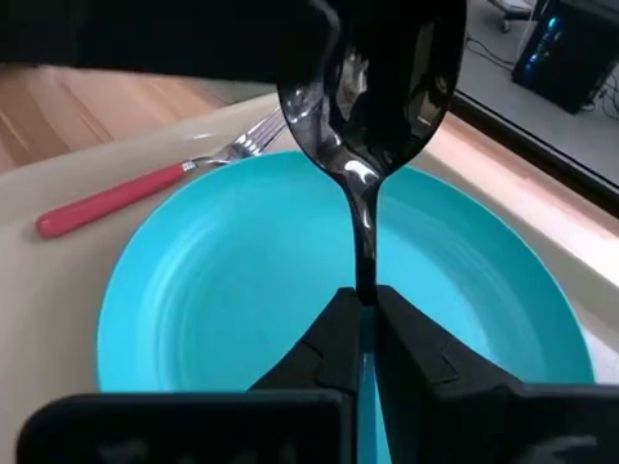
- Along the viewing direction, how far away is the pink-handled fork @ (116, 200)?
- About 278 millimetres.
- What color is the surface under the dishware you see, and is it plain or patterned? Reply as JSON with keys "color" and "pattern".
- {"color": "beige", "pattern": "plain"}
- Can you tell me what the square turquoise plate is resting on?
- The turquoise plate is round, not square, and it's resting on a beige surface.
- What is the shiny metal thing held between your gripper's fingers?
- A spoon
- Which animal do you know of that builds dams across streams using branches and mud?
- The beaver
